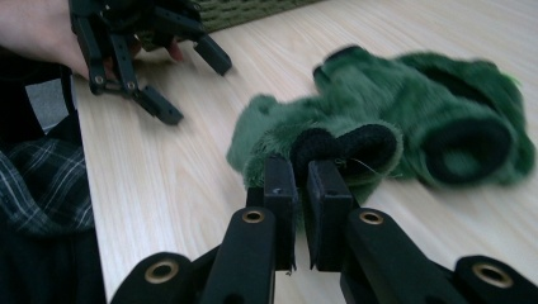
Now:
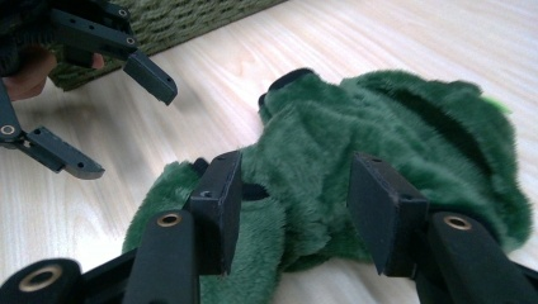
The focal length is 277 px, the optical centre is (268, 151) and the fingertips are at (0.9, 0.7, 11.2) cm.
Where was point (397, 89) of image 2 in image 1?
[427, 65]
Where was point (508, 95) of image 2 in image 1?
[515, 76]
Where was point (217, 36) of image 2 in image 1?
[272, 20]
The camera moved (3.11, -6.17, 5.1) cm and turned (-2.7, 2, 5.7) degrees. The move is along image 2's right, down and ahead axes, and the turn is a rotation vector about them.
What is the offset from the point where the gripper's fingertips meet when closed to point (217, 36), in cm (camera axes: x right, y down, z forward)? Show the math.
Same point in image 1: (272, 20)
Lens distortion: small
With the camera's turn undone = (272, 20) rotated by (2.7, -2, -5.7) degrees = (248, 4)
Shift in y = 4 - 36 = -32 px
Pixels from centre = 4 - 151 = -147 px
Depth = (focal length * move down - pixels from centre * move ahead) / shift = (277 * (-6.17) - (-147) * 5.1) / (-32) = (-1709.09 - (-749.7)) / (-32) = -959.39 / (-32) = 30.0 cm
Right of the camera ~ -5.6 cm
Down from the camera ~ -12.6 cm
From the fingertips = (right, down, depth) - fingertips = (-5.6, -12.6, 30.0) - (0.9, 0.7, 11.2) = (-6.5, -13.3, 18.8) cm
Between the fingers? no
